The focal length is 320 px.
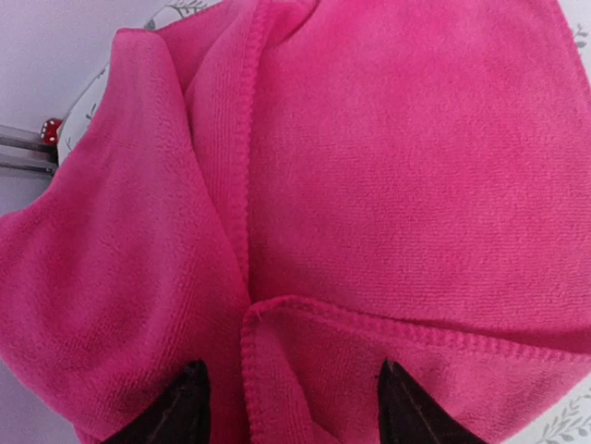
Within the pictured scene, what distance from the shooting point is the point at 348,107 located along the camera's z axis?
0.11m

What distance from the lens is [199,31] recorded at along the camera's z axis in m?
0.13

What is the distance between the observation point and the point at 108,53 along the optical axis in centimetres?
17.6

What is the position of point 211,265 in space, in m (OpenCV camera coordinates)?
(-0.024, 0.014, 0.090)

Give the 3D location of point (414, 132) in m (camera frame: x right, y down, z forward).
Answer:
(0.041, -0.029, 0.099)

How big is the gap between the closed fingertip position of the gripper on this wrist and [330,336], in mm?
18

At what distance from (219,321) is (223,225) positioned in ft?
0.10

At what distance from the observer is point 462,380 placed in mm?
87

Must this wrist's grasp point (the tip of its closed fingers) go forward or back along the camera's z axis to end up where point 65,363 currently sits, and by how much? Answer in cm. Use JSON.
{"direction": "back", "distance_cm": 1.8}

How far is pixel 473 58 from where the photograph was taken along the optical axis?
0.297 ft

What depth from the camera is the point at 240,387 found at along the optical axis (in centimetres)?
9.0

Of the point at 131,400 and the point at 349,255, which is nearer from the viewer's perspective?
the point at 131,400

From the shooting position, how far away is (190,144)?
0.334 ft

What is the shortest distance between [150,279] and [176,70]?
0.315 feet

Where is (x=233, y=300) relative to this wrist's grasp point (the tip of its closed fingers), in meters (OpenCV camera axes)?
(-0.019, -0.027, 0.000)

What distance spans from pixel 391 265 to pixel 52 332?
11.7 cm

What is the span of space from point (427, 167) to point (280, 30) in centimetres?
7.8

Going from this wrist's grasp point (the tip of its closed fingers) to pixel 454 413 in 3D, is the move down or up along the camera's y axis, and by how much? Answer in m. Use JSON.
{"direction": "down", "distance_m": 0.019}

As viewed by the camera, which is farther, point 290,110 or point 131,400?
point 290,110

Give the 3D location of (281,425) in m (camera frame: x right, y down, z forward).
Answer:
(-0.004, 0.064, 0.083)

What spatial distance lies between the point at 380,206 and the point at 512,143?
5.2 cm

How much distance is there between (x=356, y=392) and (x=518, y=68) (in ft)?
0.42

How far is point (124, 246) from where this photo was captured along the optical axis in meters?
0.10

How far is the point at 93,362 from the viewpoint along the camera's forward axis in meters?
0.08
